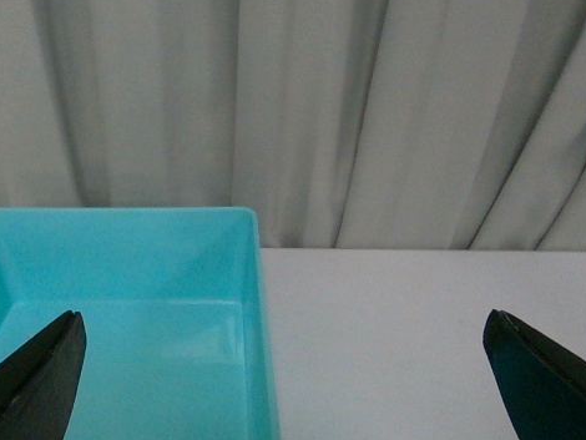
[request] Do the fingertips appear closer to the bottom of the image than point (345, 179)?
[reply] Yep.
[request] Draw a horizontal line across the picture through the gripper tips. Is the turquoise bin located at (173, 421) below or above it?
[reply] Below.
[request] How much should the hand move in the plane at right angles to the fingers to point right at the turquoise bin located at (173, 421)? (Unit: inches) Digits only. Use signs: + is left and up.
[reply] (2.0, -9.8)
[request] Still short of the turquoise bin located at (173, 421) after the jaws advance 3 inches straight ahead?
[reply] Yep.
